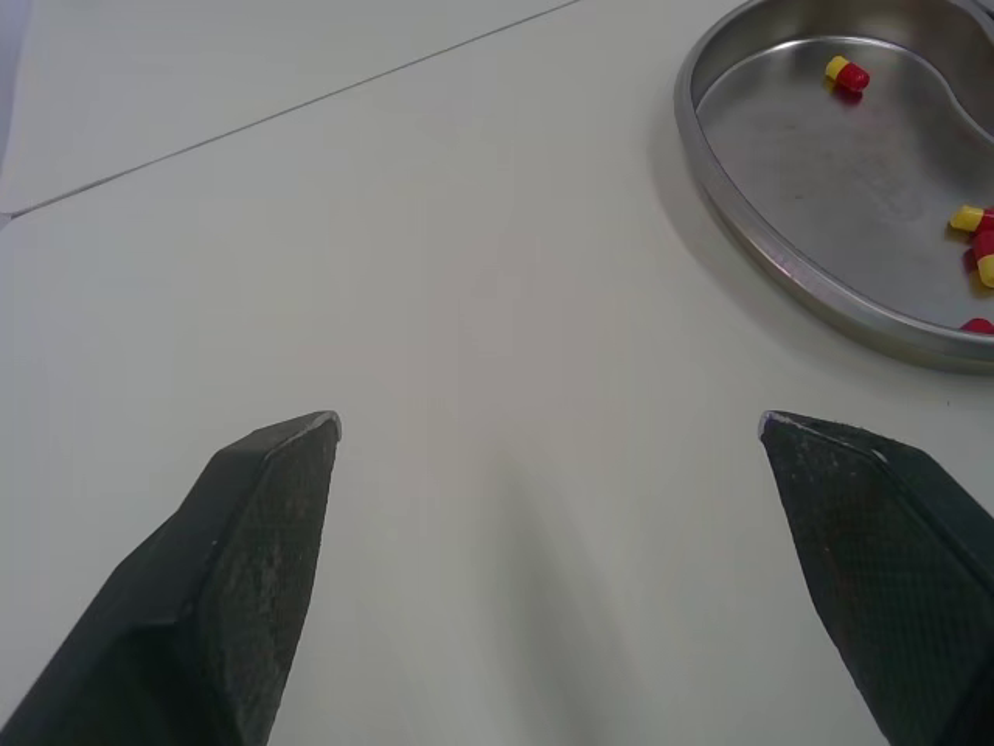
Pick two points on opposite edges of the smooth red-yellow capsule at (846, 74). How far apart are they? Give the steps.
Physical size ≈ 1.7 cm
Opposite edges: (830, 64), (866, 86)
Size in pixels = sqrt((866 - 830)^2 + (86 - 64)^2) = 42 px
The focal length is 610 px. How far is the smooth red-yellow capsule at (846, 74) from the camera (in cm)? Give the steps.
Distance = focal length * physical size / size in pixels = 610 * 1.7 / 42 = 24.7 cm
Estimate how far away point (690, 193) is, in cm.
22.2
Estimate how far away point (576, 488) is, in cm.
17.6
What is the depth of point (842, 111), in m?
0.235
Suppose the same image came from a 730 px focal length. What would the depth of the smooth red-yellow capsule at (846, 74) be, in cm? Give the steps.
Distance = focal length * physical size / size in pixels = 730 * 1.7 / 42 = 29.5 cm
